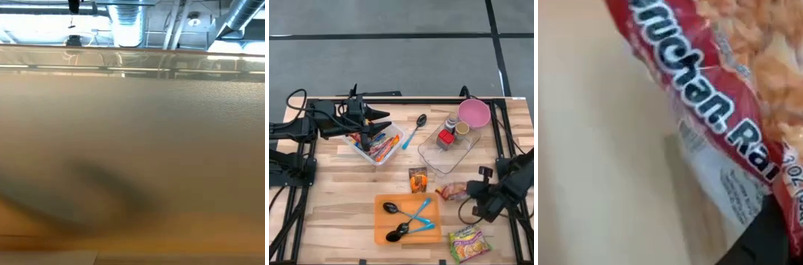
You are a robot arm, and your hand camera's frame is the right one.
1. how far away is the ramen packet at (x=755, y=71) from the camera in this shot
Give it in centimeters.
Roughly 10.7 centimeters
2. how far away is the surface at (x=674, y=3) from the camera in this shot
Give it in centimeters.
Roughly 10.7 centimeters
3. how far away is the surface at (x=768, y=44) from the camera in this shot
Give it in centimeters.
Roughly 11.0 centimeters
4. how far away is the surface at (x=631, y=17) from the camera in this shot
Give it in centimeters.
Roughly 10.7 centimeters
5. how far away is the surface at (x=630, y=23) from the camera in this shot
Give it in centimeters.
Roughly 10.7 centimeters
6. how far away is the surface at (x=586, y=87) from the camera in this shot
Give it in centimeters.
Roughly 19.4 centimeters
